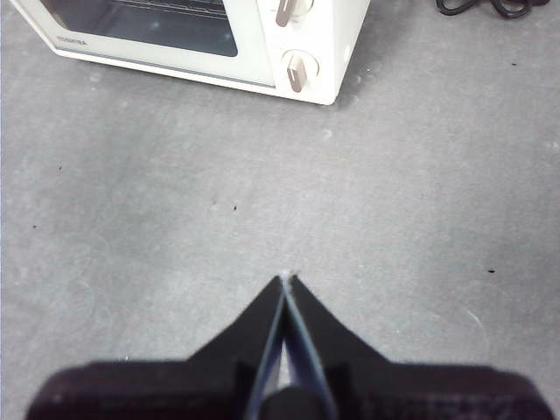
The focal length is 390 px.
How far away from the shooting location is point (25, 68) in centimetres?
52.6

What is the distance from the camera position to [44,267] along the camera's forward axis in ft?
1.32

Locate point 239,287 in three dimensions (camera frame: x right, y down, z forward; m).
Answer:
(-0.045, 0.074, 0.371)

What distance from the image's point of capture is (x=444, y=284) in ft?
1.15

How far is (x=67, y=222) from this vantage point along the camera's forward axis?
421mm

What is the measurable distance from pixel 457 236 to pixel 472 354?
0.10 m

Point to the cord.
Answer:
(500,10)

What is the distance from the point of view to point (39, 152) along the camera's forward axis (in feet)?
1.52

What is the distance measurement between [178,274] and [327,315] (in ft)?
1.01

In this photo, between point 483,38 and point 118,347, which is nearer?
point 118,347

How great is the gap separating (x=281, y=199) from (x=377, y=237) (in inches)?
4.08

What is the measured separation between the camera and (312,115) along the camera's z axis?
1.453 feet

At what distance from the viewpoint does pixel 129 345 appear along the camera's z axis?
36.0 cm

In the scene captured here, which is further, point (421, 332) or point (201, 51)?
point (201, 51)

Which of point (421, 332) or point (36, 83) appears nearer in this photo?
point (421, 332)

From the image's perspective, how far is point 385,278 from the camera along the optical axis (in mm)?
359

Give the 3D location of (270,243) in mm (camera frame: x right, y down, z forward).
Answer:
(-16, 34, 386)

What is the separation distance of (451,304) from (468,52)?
29.1 cm
